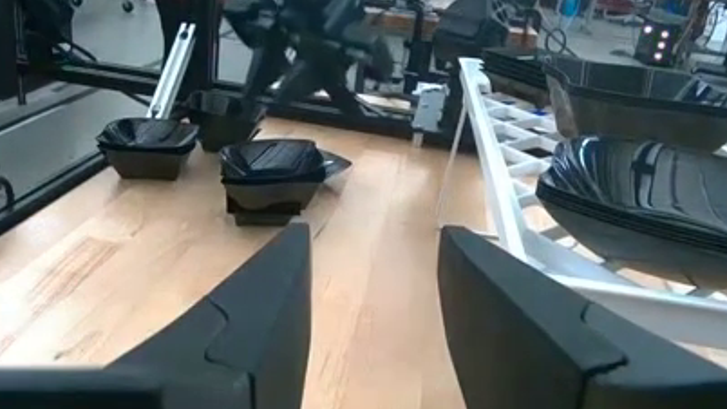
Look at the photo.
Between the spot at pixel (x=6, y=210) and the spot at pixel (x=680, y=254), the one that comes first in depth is the spot at pixel (x=680, y=254).
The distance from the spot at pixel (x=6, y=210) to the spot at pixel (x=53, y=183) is 2.3 inches.
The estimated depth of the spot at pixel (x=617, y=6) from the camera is 160.9 inches.
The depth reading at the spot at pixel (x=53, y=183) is 19.3 inches.
